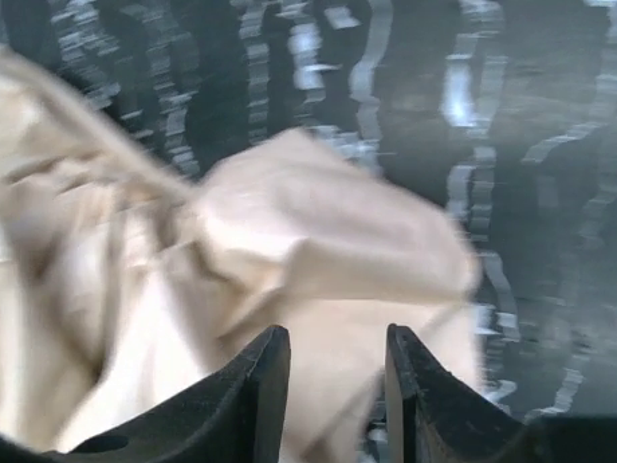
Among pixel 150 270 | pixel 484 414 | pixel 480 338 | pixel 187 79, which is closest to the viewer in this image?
pixel 484 414

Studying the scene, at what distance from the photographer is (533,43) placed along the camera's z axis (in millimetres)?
243

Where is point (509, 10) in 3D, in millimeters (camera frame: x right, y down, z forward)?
(85, -94, 244)

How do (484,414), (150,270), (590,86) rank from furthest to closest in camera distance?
(590,86) → (150,270) → (484,414)

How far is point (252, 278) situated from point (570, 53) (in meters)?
0.161

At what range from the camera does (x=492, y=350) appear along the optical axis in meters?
0.264

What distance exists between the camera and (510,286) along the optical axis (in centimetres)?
25.8

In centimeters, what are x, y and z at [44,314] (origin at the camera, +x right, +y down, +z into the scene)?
(-9.0, 2.9, 20.7)

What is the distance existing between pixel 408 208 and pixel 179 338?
0.105 metres

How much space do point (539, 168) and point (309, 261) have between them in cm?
11.2

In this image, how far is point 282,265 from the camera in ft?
0.703

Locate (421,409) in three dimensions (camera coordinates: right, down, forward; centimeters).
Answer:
(1.7, 2.7, 8.6)

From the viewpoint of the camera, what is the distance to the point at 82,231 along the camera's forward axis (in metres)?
0.246

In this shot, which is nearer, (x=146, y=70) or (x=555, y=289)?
(x=555, y=289)

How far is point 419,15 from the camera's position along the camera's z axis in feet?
0.838

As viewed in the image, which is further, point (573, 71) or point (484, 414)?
point (573, 71)

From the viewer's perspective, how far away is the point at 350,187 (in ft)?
0.778

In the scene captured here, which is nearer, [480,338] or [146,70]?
[480,338]

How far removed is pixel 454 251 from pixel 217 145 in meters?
0.126

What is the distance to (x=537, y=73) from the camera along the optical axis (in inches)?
9.60

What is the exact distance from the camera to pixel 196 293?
216 mm

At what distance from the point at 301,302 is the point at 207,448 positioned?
0.166 meters

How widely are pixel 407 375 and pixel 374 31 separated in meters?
0.196
